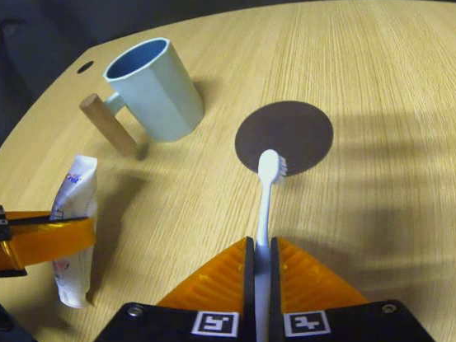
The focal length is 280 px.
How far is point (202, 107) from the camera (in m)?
0.306
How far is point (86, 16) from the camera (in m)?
0.597
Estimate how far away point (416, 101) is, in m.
0.243
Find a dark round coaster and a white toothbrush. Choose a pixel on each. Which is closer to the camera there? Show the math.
Dark round coaster: at (286, 128), depth ≈ 26.2 cm
White toothbrush: at (272, 162), depth ≈ 17.5 cm
Comparison: 17.5 < 26.2
Answer: white toothbrush
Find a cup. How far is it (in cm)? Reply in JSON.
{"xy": [147, 76], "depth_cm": 22.0}
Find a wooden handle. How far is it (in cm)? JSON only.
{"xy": [92, 107], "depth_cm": 20.7}
